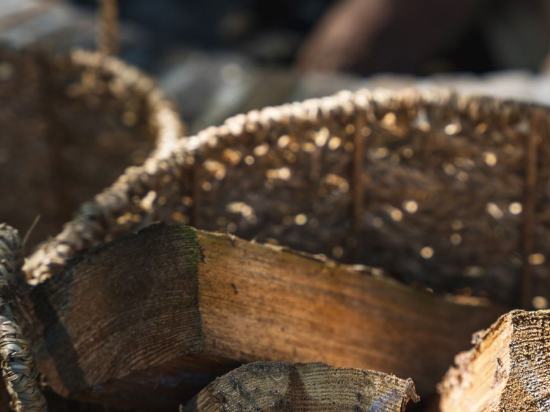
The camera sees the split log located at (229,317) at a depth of 769 mm.
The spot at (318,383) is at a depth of 701 mm.
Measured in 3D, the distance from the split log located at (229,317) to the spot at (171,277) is 39 mm.
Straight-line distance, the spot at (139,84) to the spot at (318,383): 480 mm.
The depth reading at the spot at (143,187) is 844 mm.
